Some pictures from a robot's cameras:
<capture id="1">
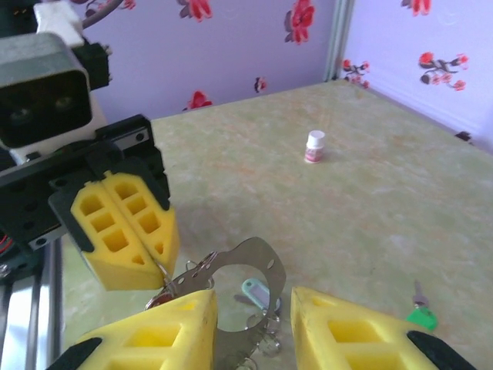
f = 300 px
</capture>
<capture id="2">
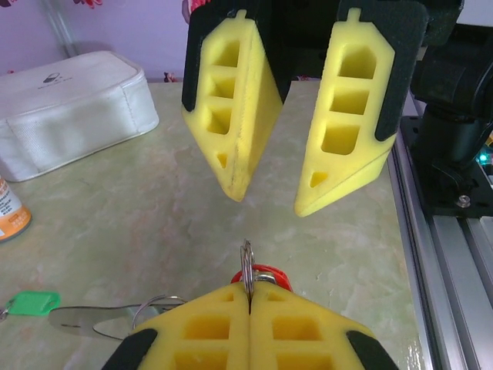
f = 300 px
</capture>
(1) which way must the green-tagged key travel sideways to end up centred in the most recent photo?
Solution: right
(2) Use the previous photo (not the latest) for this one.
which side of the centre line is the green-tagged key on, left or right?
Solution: right
